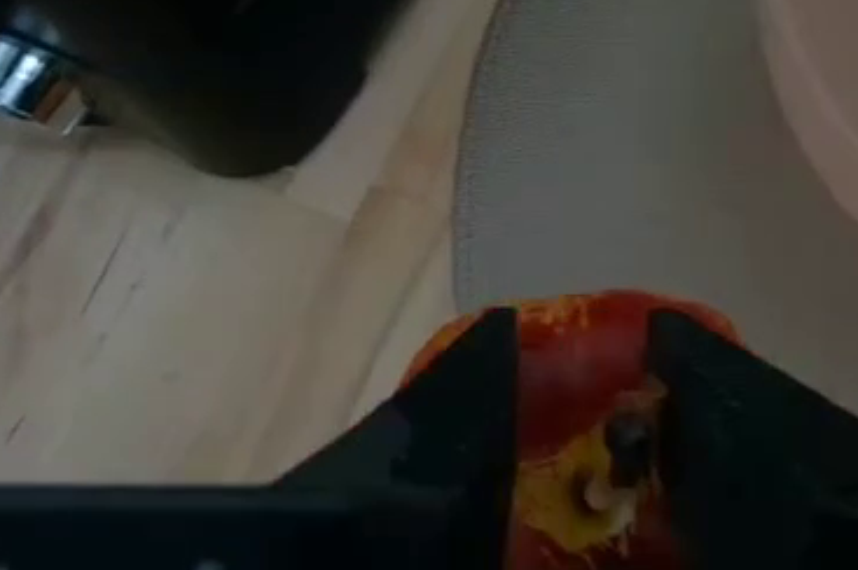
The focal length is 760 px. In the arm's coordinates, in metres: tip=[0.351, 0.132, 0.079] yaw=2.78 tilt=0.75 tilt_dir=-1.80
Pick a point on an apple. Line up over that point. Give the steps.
Apple: at (578, 445)
Spot straight below the gripper: (596, 349)
Gap right in the picture ≈ -0.002 m
Gap up in the picture ≈ -0.014 m
Picture right, in the arm's axes = (cos(yaw), sin(yaw)) = (cos(2.78), sin(2.78)) = (-0.935, 0.354)
Picture up, in the arm's axes = (-sin(yaw), cos(yaw)) = (-0.354, -0.935)
Move = gap right · picture right + gap up · picture up = -0.002 · (-0.935, 0.354) + (-0.014) · (-0.354, -0.935) = (0.007, 0.012) m
New position = tip + move = (0.351, 0.132) + (0.007, 0.012) = (0.358, 0.144) m
Distance to move = √(0.007² + 0.012²) = 0.014 m
Lined up before moving (within 0.02 m)? 0.014 < 0.02, so yes
